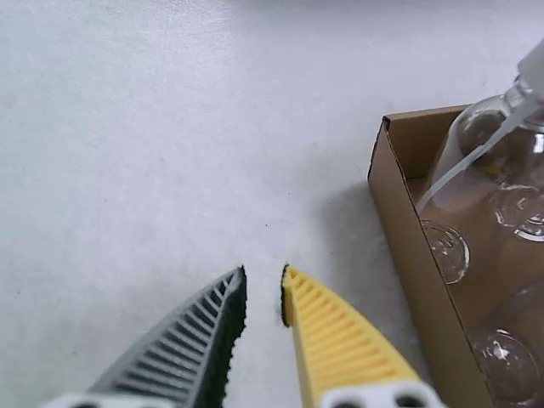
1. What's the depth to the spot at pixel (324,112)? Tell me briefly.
10.2 inches.
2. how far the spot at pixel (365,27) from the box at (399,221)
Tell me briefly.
Roughly 7.8 inches in a straight line.
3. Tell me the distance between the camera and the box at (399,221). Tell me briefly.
The camera is 7.2 inches from the box at (399,221).
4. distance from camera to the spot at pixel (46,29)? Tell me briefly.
Roughly 12.7 inches from the viewpoint.
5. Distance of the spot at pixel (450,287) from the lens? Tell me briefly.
I'd estimate 7.5 inches.
